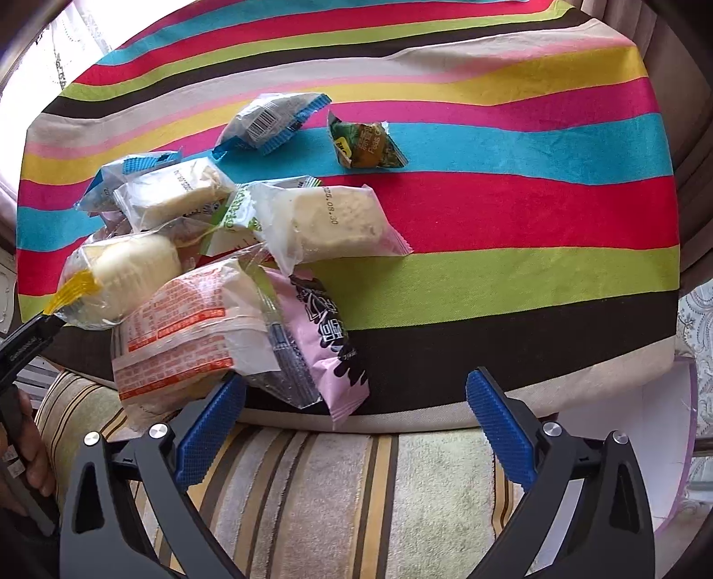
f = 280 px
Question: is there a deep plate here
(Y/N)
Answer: N

Question: Camera distance of the small green packet near <366, 142>? Answer in inches.
Answer: 5.4

Question: Guess how far the surface at <239, 397> is from the lens. Answer in inches.
Answer: 3.7

Question: How much more distant than the surface at <252, 432> is the blue-edged packet near <272, 120>? Answer in inches.
Answer: 1.6

